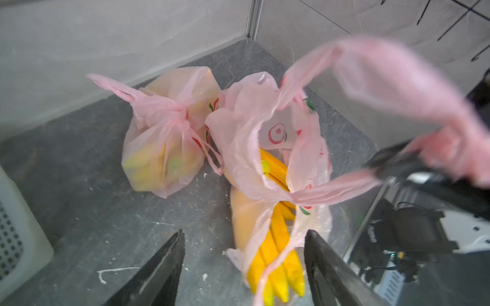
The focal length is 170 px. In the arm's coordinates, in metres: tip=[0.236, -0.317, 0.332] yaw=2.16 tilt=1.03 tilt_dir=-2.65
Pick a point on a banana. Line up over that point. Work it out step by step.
Banana: at (278, 252)
Going straight down, the gripper lands at: (221, 255)
Gap right in the image ≈ 0.087 m
Gap up in the image ≈ 0.003 m
Image right, in the arm's axes = (cos(yaw), sin(yaw)) = (cos(2.16), sin(2.16)) = (-0.556, 0.831)
Image up, in the arm's axes = (-sin(yaw), cos(yaw)) = (-0.831, -0.556)
Move = gap right × image right + gap up × image up = 0.087 × (-0.556, 0.831) + 0.003 × (-0.831, -0.556) = (-0.051, 0.071) m
Target = tip + move = (0.236, -0.317) + (-0.051, 0.071) = (0.185, -0.246) m
Distance to move = √((-0.051)² + 0.071²) = 0.087 m
Lined up before moving (within 0.02 m)? 0.087 ≥ 0.02, so no
